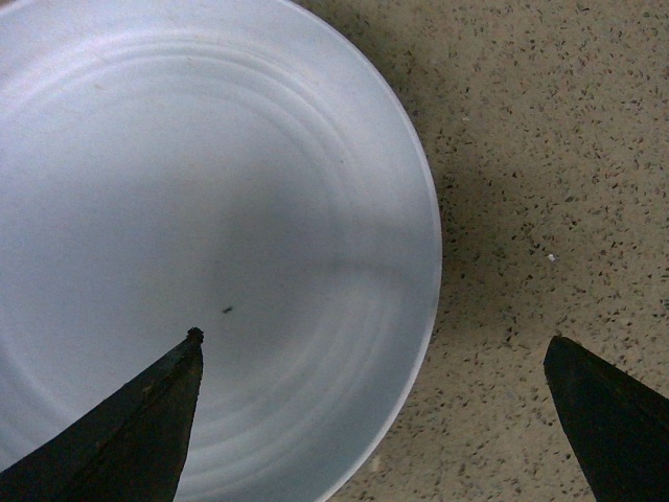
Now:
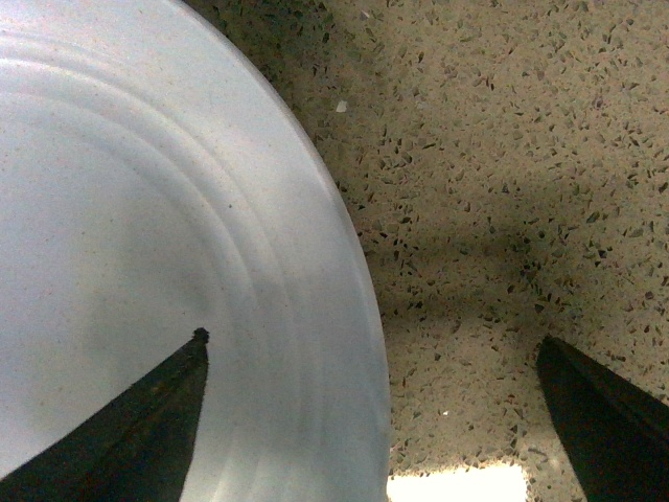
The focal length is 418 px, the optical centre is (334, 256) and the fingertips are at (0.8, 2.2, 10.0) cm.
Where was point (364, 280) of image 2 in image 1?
[436, 219]
